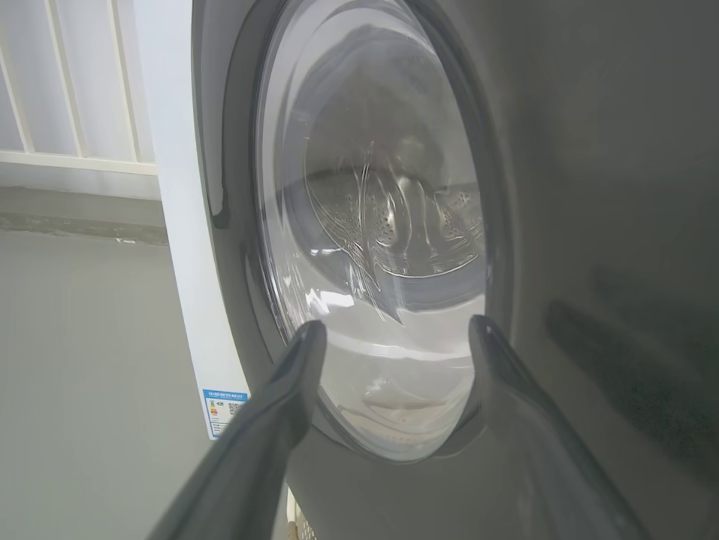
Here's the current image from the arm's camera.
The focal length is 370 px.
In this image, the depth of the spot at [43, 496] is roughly 0.564 m.
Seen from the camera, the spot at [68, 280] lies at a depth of 1.031 m.
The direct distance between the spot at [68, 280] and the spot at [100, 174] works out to 0.387 m.
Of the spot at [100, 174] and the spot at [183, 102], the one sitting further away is the spot at [100, 174].
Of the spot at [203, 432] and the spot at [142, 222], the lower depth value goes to the spot at [203, 432].
